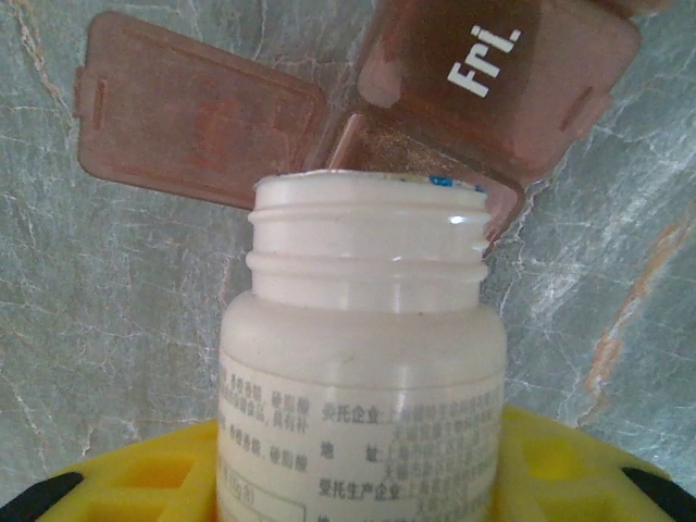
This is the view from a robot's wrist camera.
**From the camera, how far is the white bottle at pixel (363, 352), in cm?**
About 6 centimeters from the camera.

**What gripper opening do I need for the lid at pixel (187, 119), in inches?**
About 1 inch, judging by the image.

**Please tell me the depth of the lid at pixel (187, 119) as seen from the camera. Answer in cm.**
Approximately 7 centimeters.

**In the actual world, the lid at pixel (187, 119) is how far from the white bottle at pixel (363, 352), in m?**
Best guess: 0.05 meters.

